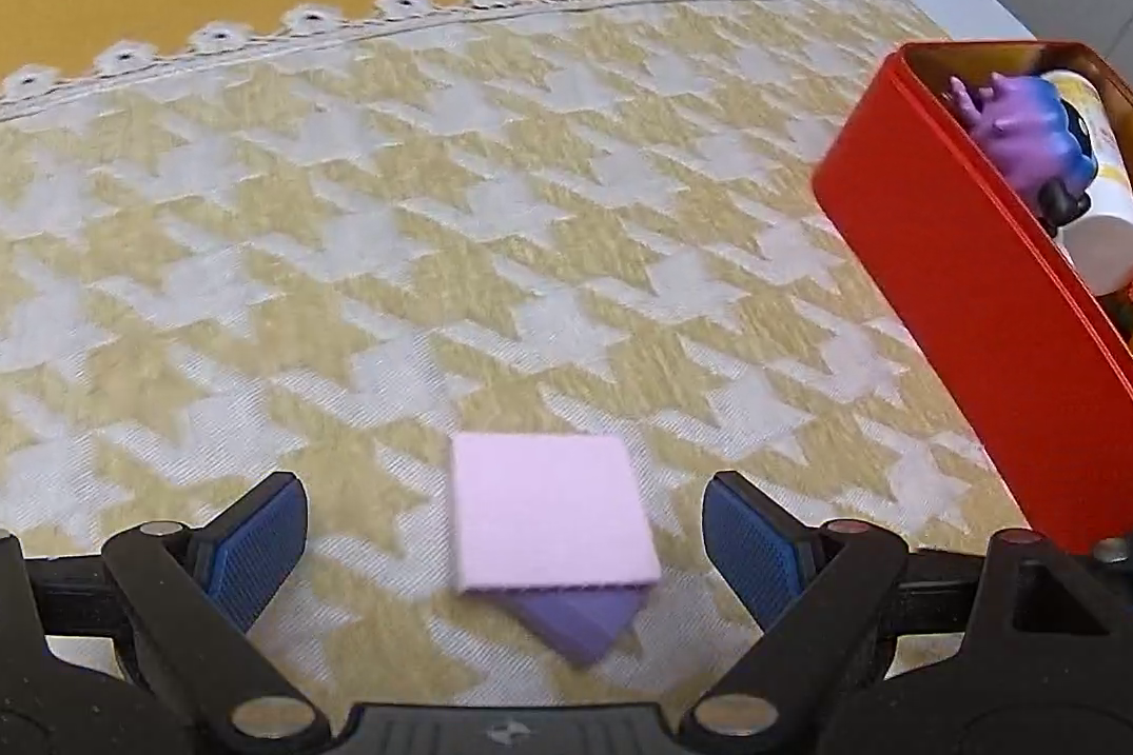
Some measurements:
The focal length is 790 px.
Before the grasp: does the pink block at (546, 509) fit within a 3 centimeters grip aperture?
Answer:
no
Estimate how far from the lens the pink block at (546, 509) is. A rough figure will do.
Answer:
16 centimeters
